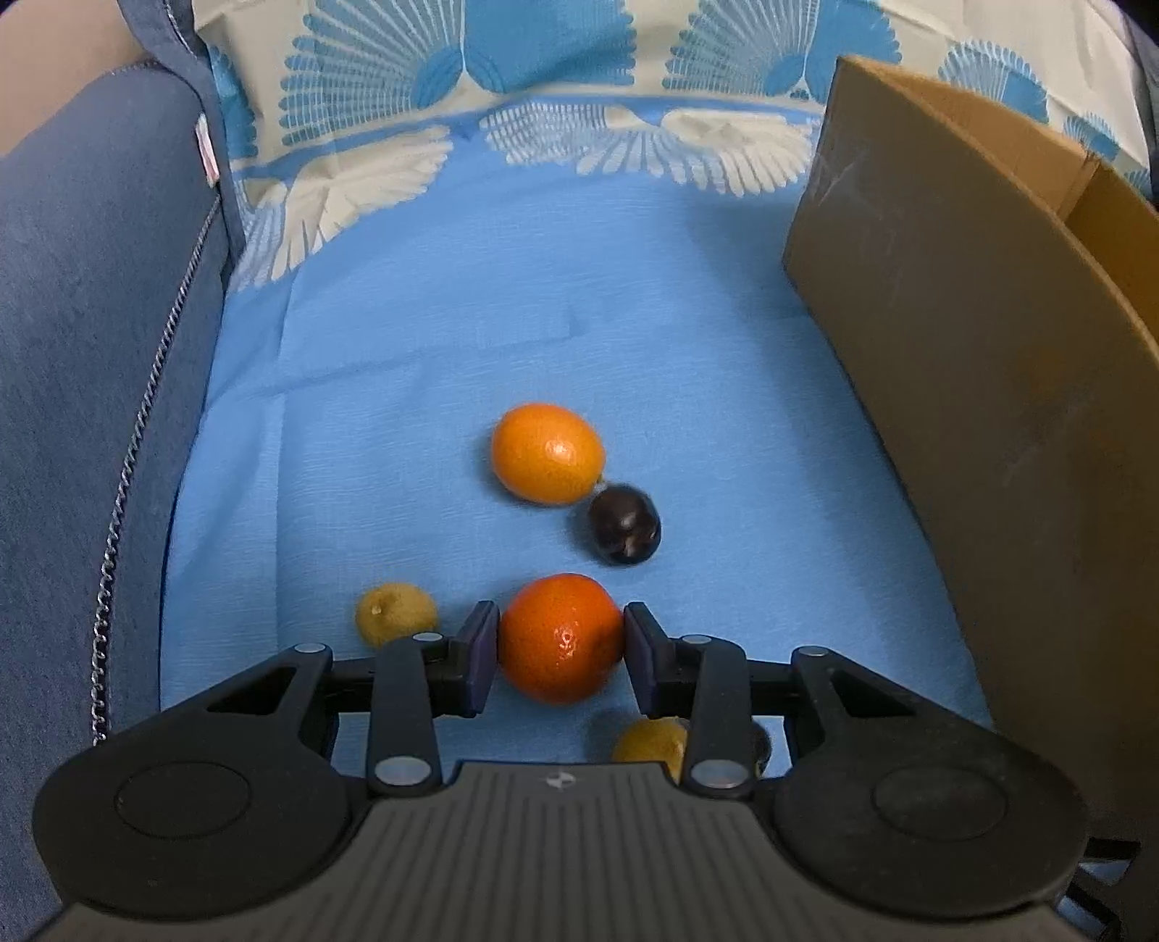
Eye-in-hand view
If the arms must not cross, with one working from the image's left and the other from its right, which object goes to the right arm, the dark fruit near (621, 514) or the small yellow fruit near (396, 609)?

the dark fruit

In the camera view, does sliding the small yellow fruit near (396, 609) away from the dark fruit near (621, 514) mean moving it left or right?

left

